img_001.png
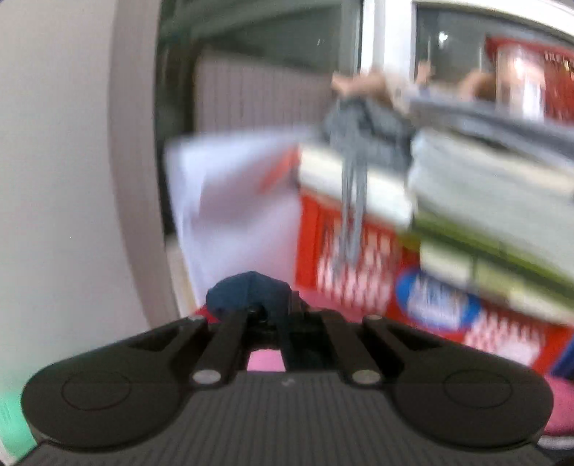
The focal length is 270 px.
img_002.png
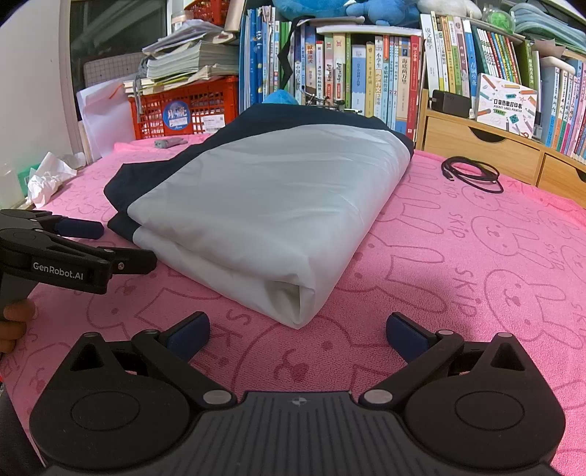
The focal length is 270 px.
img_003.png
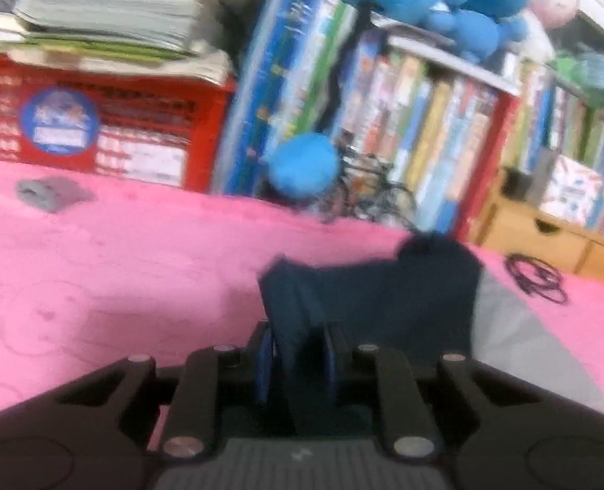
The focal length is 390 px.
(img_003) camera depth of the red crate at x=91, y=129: 35.8 cm.
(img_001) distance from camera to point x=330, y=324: 9.0 cm.
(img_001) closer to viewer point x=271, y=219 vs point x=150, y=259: Point x=150, y=259.
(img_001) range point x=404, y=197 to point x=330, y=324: 17.3 cm.
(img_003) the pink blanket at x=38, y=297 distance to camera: 21.4 cm.
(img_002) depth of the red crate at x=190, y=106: 52.7 cm.
